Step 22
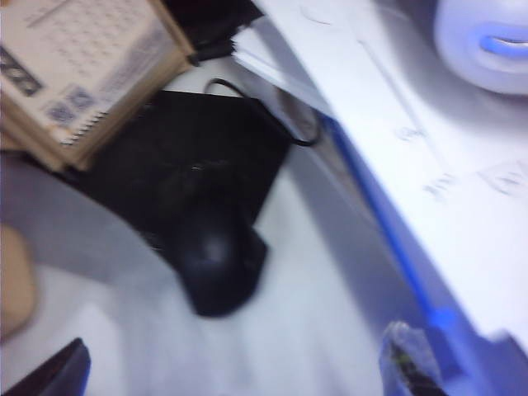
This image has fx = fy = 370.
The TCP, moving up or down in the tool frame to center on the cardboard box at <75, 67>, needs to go 0.7 centimetres up.
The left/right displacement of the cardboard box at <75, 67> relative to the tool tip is 16.4 centimetres to the left.
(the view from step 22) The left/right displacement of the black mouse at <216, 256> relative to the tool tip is 2.3 centimetres to the left.
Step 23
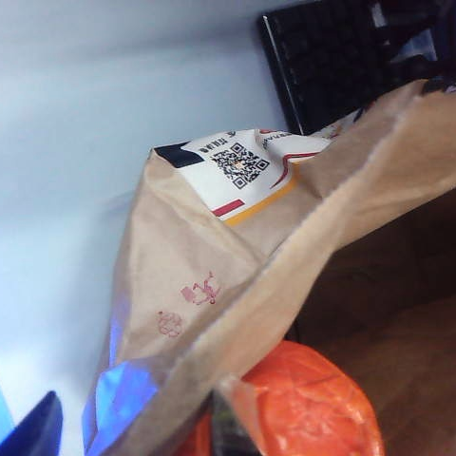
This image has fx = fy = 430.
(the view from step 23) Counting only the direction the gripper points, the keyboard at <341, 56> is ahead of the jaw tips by 37.2 centimetres.
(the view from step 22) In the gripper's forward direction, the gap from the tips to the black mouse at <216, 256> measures 10.4 centimetres.
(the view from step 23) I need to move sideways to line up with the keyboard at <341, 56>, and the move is 15.7 centimetres to the right.
